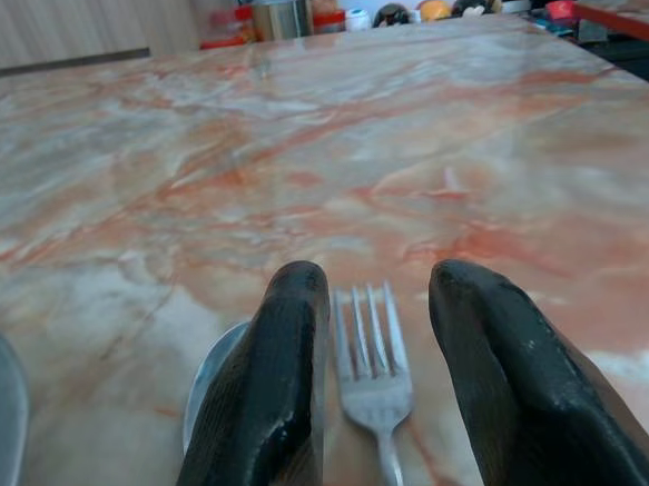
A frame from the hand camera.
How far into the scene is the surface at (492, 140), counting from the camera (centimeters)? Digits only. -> 30.5
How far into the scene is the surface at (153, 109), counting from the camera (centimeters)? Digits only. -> 49.1
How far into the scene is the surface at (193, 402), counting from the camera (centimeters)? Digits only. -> 14.5
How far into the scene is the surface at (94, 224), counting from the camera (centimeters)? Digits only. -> 28.0
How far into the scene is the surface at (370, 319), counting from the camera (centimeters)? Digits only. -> 17.6
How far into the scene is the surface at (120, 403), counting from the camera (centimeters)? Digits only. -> 16.1
